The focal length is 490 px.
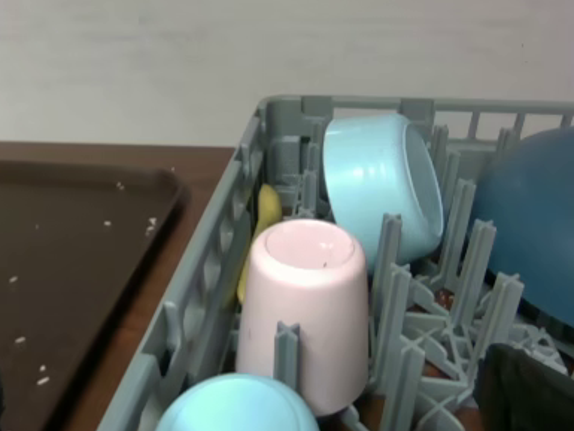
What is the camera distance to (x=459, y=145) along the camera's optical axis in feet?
1.602

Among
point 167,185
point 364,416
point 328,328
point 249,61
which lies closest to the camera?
point 328,328

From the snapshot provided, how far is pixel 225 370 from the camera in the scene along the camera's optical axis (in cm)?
29.8

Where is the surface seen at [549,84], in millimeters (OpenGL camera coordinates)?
(288, 146, -571)

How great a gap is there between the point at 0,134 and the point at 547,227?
2.156 ft

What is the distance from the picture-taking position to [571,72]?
0.564m

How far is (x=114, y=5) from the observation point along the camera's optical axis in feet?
1.785

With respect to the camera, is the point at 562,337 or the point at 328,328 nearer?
the point at 328,328

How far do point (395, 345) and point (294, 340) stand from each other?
82 millimetres

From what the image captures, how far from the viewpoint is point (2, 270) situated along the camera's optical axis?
1.266 feet

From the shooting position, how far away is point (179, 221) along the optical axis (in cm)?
46.6

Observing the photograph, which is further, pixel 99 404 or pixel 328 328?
pixel 99 404

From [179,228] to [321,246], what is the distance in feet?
0.797

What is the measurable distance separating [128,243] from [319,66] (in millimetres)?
305

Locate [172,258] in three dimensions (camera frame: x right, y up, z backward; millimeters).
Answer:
(-101, -38, -416)

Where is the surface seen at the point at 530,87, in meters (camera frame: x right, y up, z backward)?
(0.269, 0.144, -0.573)

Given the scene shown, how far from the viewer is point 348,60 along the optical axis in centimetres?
56.6

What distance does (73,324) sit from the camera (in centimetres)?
33.7

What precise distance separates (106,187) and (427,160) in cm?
33.8

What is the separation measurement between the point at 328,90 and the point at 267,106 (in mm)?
136

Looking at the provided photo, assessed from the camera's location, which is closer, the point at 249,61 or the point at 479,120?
the point at 479,120

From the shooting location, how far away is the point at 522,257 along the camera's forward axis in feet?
1.025

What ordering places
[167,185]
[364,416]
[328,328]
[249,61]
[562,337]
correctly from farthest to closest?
1. [249,61]
2. [167,185]
3. [562,337]
4. [364,416]
5. [328,328]
